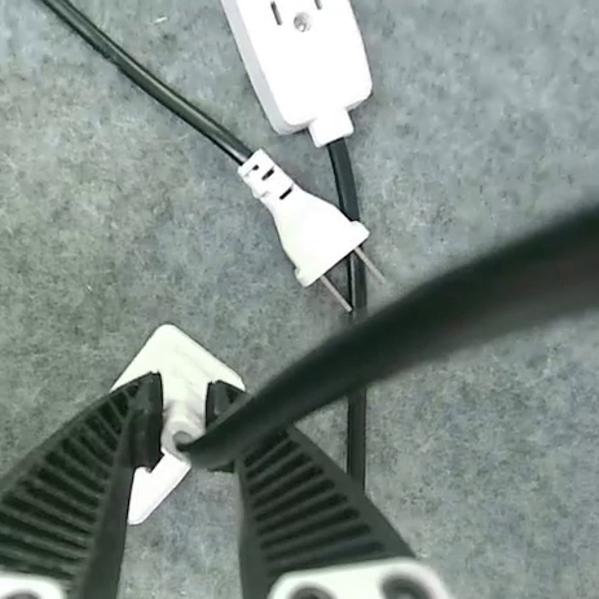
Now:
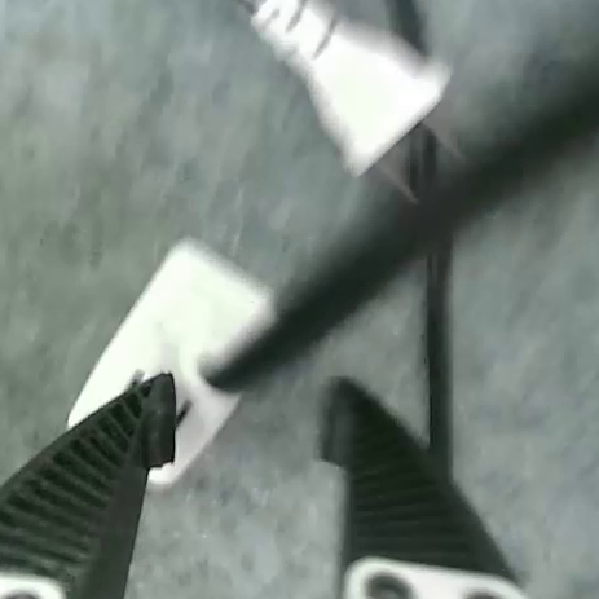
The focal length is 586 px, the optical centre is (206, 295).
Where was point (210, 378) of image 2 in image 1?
[179, 445]
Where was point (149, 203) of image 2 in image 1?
[145, 297]
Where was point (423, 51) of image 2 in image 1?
[358, 202]
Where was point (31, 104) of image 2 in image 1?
[65, 215]
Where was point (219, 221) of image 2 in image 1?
[199, 316]
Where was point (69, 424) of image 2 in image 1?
hidden
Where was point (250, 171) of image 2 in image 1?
[226, 280]
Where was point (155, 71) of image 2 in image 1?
[162, 201]
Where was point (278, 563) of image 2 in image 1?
out of view
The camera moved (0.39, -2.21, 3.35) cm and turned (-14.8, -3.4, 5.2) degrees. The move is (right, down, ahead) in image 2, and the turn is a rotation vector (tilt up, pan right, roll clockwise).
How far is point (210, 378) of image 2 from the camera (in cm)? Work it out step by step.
Match in image 1: (179, 445)
Lens distortion: small
With the camera's turn undone = (179, 445) rotated by (14.8, 3.4, -5.2) degrees = (221, 291)
Disparity in y = 291 − 378 = -87 px
Pixels from centre = 291 − 295 = -4 px
Depth = (focal length × move down − pixels from centre × move ahead) ÷ disparity = (586 × (-2.21) − (-4) × 3.35) ÷ (-87) = (-1295.06 − (-13.4)) ÷ (-87) = -1281.66 ÷ (-87) = 14.7 cm
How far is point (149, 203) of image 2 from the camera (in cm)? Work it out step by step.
Match in image 1: (145, 297)
Lens distortion: small
With the camera's turn undone = (145, 297) rotated by (14.8, 3.4, -5.2) degrees = (172, 147)
Disparity in y = 147 − 203 = -56 px
Pixels from centre = 147 − 295 = -148 px
Depth = (focal length × move down − pixels from centre × move ahead) ÷ disparity = (586 × (-2.21) − (-148) × 3.35) ÷ (-56) = (-1295.06 − (-495.8)) ÷ (-56) = -799.26 ÷ (-56) = 14.3 cm
